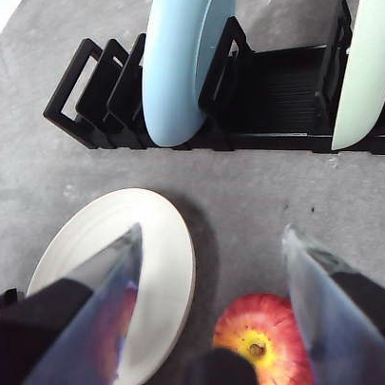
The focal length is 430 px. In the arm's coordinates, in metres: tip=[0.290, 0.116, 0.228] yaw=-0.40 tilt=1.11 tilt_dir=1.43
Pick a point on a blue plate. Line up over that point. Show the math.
Blue plate: at (186, 32)
Going straight down, the gripper lands at: (358, 378)
Gap right in the picture ~ -0.047 m
Gap up in the picture ~ 0.199 m
Picture right, in the arm's axes = (cos(yaw), sin(yaw)) = (cos(-0.40), sin(-0.40)) = (0.921, -0.389)
Picture up, in the arm's axes = (-sin(yaw), cos(yaw)) = (0.389, 0.921)
Move = gap right * picture right + gap up * picture up = -0.047 * (0.921, -0.389) + 0.199 * (0.389, 0.921) = (0.034, 0.202) m
Target = tip + move = (0.290, 0.116) + (0.034, 0.202) = (0.324, 0.318) m
Distance to move = sqrt(0.034**2 + 0.202**2) = 0.205 m
Lined up before the move (within 0.02 m)? 0.205 >= 0.02, so no
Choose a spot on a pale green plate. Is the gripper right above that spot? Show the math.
Pale green plate: at (378, 32)
Going straight down, the gripper lands at: (358, 378)
Gap right in the picture ~ 0.070 m
Gap up in the picture ~ 0.129 m
Picture right, in the arm's axes = (cos(yaw), sin(yaw)) = (cos(-0.40), sin(-0.40)) = (0.921, -0.389)
Picture up, in the arm's axes = (-sin(yaw), cos(yaw)) = (0.389, 0.921)
Move = gap right * picture right + gap up * picture up = 0.070 * (0.921, -0.389) + 0.129 * (0.389, 0.921) = (0.115, 0.092) m
Target = tip + move = (0.290, 0.116) + (0.115, 0.092) = (0.405, 0.208) m
Distance to move = sqrt(0.115**2 + 0.092**2) = 0.147 m
Lined up (within 0.02 m)? 0.147 >= 0.02, so no
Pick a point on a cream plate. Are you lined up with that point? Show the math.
Cream plate: at (160, 261)
Going straight down, the gripper lands at: (358, 378)
Gap right in the picture ~ -0.160 m
Gap up in the picture ~ 0.111 m
Picture right, in the arm's axes = (cos(yaw), sin(yaw)) = (cos(-0.40), sin(-0.40)) = (0.921, -0.389)
Picture up, in the arm's axes = (-sin(yaw), cos(yaw)) = (0.389, 0.921)
Move = gap right * picture right + gap up * picture up = -0.160 * (0.921, -0.389) + 0.111 * (0.389, 0.921) = (-0.104, 0.164) m
Target = tip + move = (0.290, 0.116) + (-0.104, 0.164) = (0.186, 0.280) m
Distance to move = sqrt((-0.104)**2 + 0.164**2) = 0.194 m
Lined up (within 0.02 m)? 0.194 >= 0.02, so no
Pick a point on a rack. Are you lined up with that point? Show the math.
Rack: at (284, 110)
Going straight down, the gripper lands at: (358, 378)
Gap right in the picture ~ -0.018 m
Gap up in the picture ~ 0.236 m
Picture right, in the arm's axes = (cos(yaw), sin(yaw)) = (cos(-0.40), sin(-0.40)) = (0.921, -0.389)
Picture up, in the arm's axes = (-sin(yaw), cos(yaw)) = (0.389, 0.921)
Move = gap right * picture right + gap up * picture up = -0.018 * (0.921, -0.389) + 0.236 * (0.389, 0.921) = (0.075, 0.224) m
Target = tip + move = (0.290, 0.116) + (0.075, 0.224) = (0.365, 0.340) m
Distance to move = sqrt(0.075**2 + 0.224**2) = 0.236 m
Lined up (within 0.02 m)? 0.236 >= 0.02, so no
